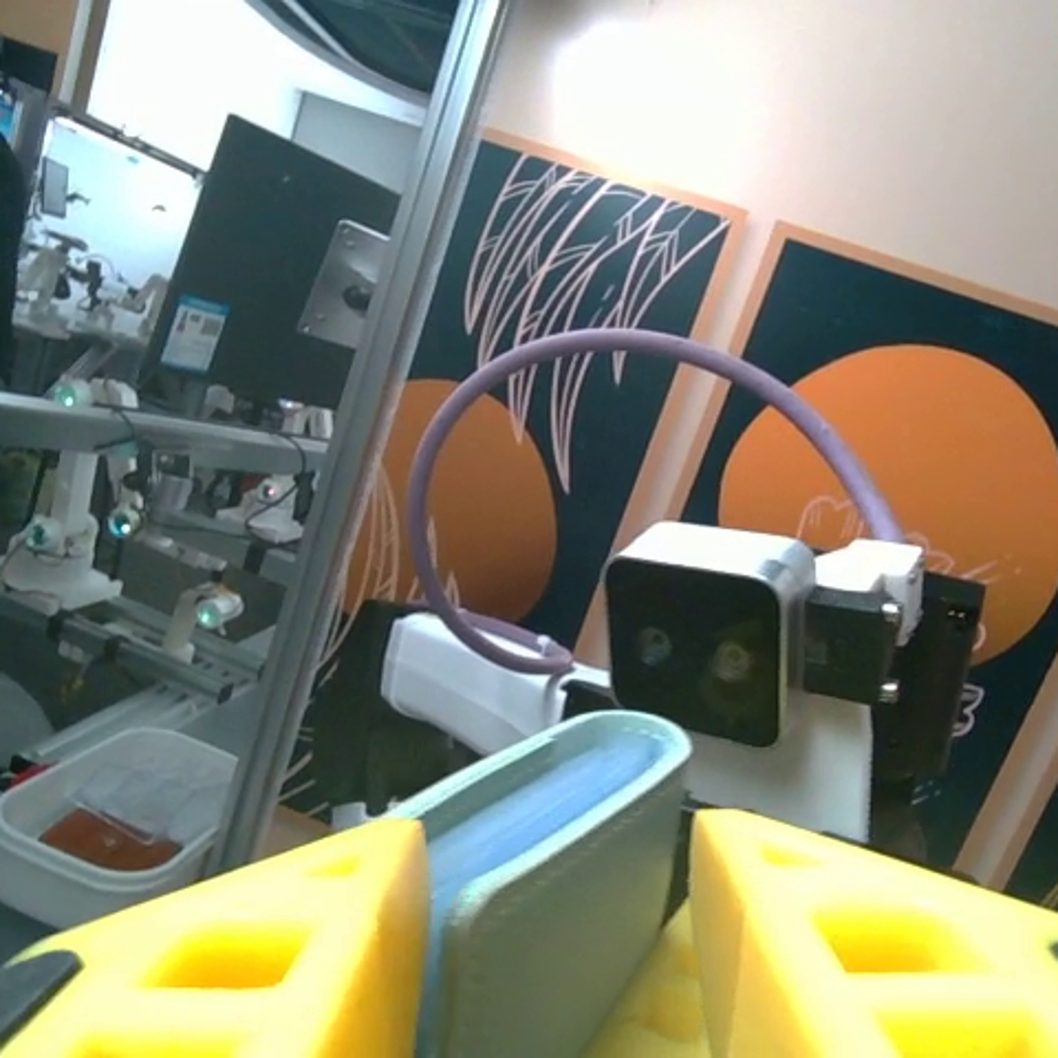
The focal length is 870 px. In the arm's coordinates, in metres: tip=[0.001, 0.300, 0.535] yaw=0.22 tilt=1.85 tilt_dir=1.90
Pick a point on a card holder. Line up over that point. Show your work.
Card holder: pixel (552, 893)
Where the gripper would land: (512, 975)
Offset right in the image ≈ 0.003 m
Offset up in the image ≈ 0.015 m
Image right, in the arm's axes = (cos(yaw), sin(yaw)) = (cos(0.22), sin(0.22)) = (0.976, 0.218)
Image up, in the arm's axes = (-sin(yaw), cos(yaw)) = (-0.218, 0.976)
Move = offset right * image right + offset up * image up = 0.003 * (0.976, 0.218) + 0.015 * (-0.218, 0.976) = (0.000, 0.015) m
Target = tip + move = (0.001, 0.300) + (0.000, 0.015) = (0.001, 0.315) m
Length of the move = sqrt(0.000^2 + 0.015^2) = 0.015 m
Lined up to begin with (within 0.02 m)? 0.015 < 0.02, so yes
